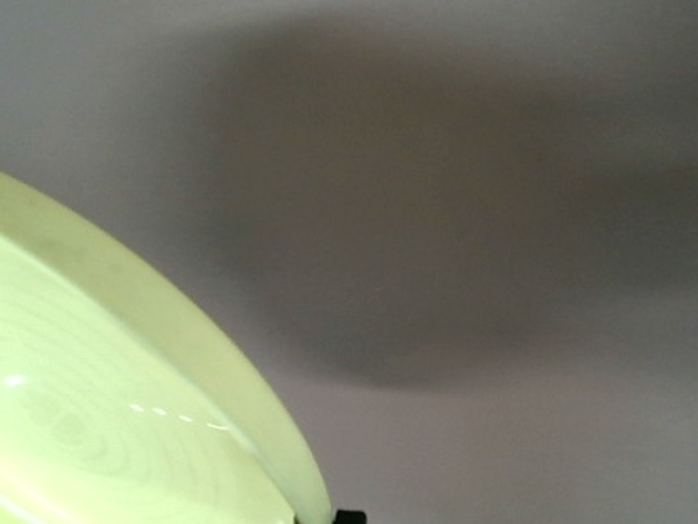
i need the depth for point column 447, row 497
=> 15.1 inches
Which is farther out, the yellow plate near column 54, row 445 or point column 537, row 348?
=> point column 537, row 348
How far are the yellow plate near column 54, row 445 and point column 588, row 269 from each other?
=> 8.2 inches
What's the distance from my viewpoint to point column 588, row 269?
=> 10.6 inches
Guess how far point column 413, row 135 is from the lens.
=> 10.5 inches
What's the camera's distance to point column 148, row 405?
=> 6.4 inches
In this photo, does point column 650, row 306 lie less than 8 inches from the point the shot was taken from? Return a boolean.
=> false
